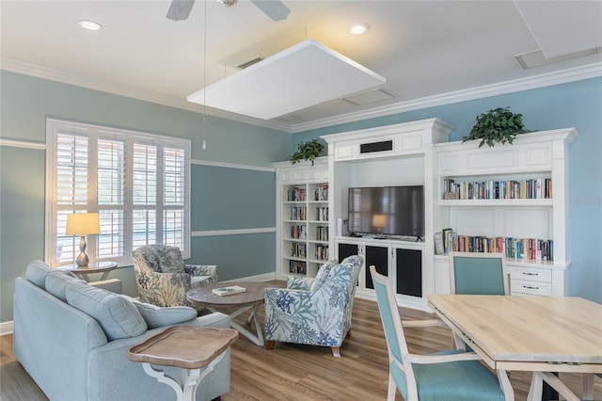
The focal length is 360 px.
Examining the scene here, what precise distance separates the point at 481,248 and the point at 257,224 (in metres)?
3.53

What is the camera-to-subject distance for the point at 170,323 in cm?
226

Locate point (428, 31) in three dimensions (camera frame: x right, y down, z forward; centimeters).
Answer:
(115, -152, 322)

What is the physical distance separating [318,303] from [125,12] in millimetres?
2944

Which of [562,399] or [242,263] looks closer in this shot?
[562,399]

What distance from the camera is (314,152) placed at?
5.96 m

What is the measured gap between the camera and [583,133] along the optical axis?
13.3 ft

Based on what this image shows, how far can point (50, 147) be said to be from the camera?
13.5 ft

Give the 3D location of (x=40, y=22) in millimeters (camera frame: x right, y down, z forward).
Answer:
(-2234, -1531, 3080)

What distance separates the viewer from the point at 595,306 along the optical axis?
2.22 meters

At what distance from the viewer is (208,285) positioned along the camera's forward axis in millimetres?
4184

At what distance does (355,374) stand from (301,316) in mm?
672

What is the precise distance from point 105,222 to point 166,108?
179 cm

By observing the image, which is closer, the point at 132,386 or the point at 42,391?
the point at 132,386

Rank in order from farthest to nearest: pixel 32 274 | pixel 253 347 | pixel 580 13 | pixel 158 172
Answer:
pixel 158 172 > pixel 253 347 > pixel 32 274 > pixel 580 13

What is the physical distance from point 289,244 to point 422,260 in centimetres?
268

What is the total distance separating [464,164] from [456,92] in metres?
1.08

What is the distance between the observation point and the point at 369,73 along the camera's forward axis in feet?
9.95

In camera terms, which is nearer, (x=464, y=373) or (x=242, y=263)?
(x=464, y=373)

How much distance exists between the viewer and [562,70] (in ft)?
13.3

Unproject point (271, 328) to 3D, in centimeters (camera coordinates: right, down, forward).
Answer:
(-28, 122, 340)

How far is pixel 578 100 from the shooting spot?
13.4ft

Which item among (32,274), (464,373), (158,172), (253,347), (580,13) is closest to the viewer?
(464,373)
